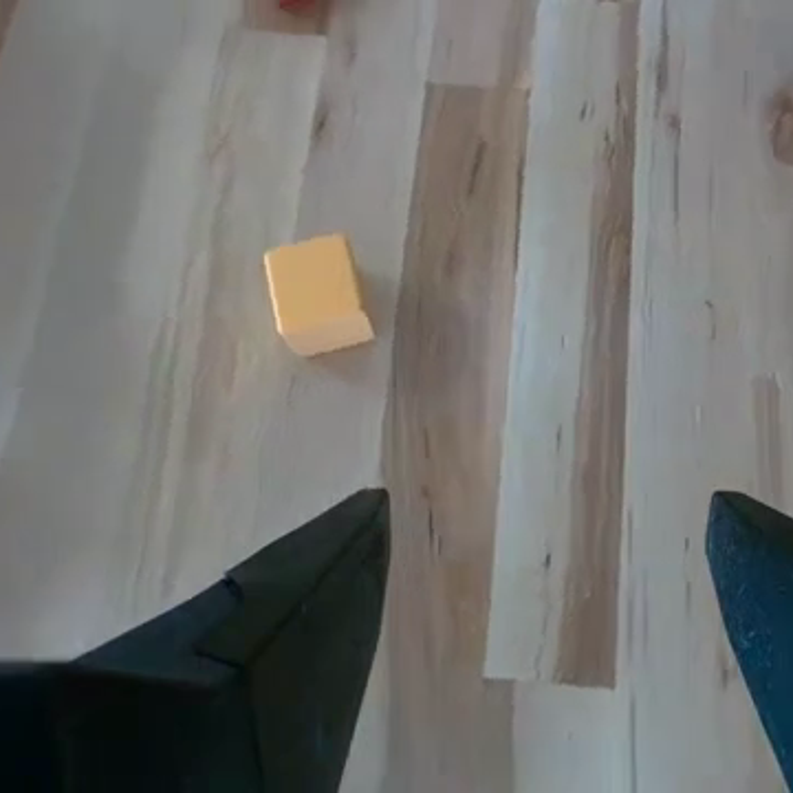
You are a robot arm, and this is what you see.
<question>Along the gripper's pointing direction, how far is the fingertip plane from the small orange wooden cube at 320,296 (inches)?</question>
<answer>5.4</answer>
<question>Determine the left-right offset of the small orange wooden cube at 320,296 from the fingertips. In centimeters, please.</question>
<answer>6.9 to the left</answer>
